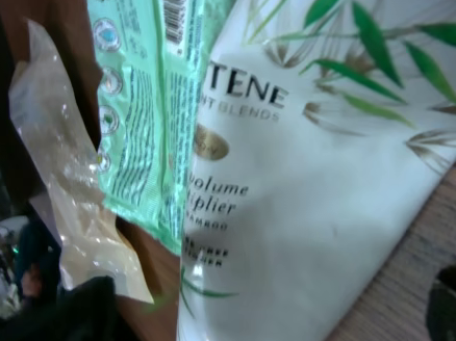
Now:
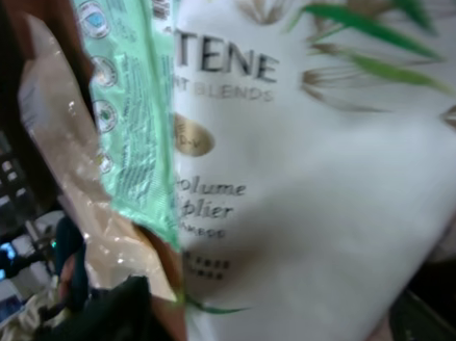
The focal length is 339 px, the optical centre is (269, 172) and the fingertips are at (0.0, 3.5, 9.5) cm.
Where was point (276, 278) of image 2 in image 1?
[266, 267]
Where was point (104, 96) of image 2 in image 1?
[109, 102]
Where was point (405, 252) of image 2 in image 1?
[373, 248]
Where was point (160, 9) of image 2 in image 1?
[175, 35]
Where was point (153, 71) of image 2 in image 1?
[160, 84]
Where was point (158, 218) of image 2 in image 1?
[151, 216]
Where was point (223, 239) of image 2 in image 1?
[224, 231]
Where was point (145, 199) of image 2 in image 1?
[139, 197]
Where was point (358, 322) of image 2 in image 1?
[332, 310]
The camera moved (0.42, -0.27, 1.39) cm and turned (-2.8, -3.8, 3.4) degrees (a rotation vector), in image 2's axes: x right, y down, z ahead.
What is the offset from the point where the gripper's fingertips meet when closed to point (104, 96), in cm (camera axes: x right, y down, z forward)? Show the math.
In image 1: (109, 102)
Lens distortion: small
Corrected for the turn = (109, 102) rotated by (2.8, 3.8, -3.4) degrees = (130, 96)
Disparity in x = 130 - 104 = 26 px
Pixels from centre = 130 - 269 = -139 px
Depth = (focal length * move right - pixels from centre * move ahead) / disparity = (339 * 0.42 - (-139) * 1.39) / 26 = (142.38 - (-193.21)) / 26 = 335.59 / 26 = 12.9 cm
Right of the camera = (x - centre x) * depth / focal length = (104 - 269) * 12.9 / 339 = -6.3 cm
Down from the camera = (y - centre y) * depth / focal length = (96 - 172) * 12.9 / 339 = -2.9 cm
Offset = (right, down, depth) - fingertips = (-6.3, -2.9, 12.9) - (0.0, 3.5, 9.5) = (-6.3, -6.4, 3.4) cm
Would the fingertips close on that exact spot? no
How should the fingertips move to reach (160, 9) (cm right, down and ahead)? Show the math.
In image 1: (175, 35)
Lens distortion: small
Corrected for the turn = (175, 35) rotated by (2.8, 3.8, -3.4) degrees = (189, 23)
Disparity in x = 189 - 160 = 29 px
Pixels from centre = 189 - 269 = -80 px
Depth = (focal length * move right - pixels from centre * move ahead) / disparity = (339 * 0.42 - (-80) * 1.39) / 29 = (142.38 - (-111.2)) / 29 = 253.58 / 29 = 8.7 cm
Right of the camera = (x - centre x) * depth / focal length = (160 - 269) * 8.7 / 339 = -2.8 cm
Down from the camera = (y - centre y) * depth / focal length = (9 - 172) * 8.7 / 339 = -4.2 cm
Offset = (right, down, depth) - fingertips = (-2.8, -4.2, 8.7) - (0.0, 3.5, 9.5) = (-2.8, -7.7, -0.8) cm
Would the fingertips close on that exact spot? no
